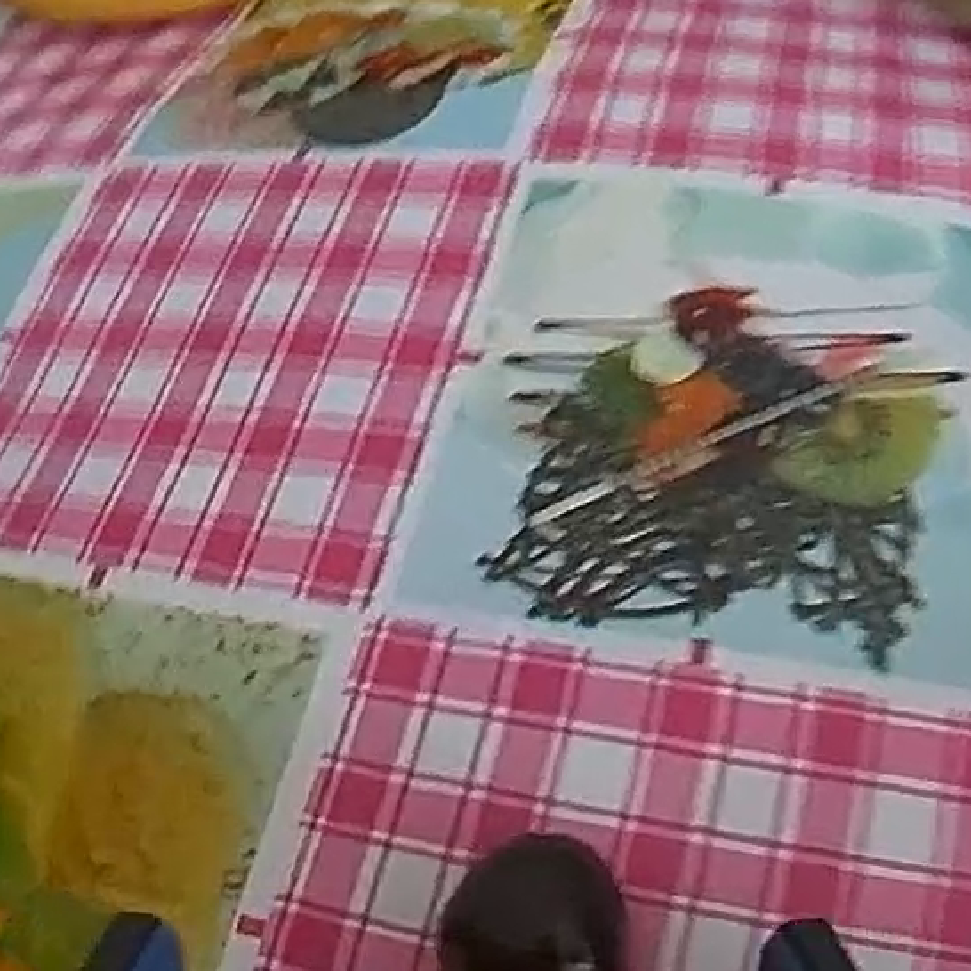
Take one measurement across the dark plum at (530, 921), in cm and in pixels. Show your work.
Actual size ≈ 2.7 cm
Endpoints: (445, 904), (626, 941)
Apparent size = sqrt((626 - 445)^2 + (941 - 904)^2) = 185 px
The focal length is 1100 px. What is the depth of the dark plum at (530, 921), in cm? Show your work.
Depth = focal length * actual size / apparent size = 1100 * 2.7 / 185 = 16.1 cm
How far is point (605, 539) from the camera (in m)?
0.199
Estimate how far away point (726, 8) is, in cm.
27.1
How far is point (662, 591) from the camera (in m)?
0.192
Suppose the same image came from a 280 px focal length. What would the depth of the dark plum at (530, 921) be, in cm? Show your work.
Depth = focal length * actual size / apparent size = 280 * 2.7 / 185 = 4.1 cm
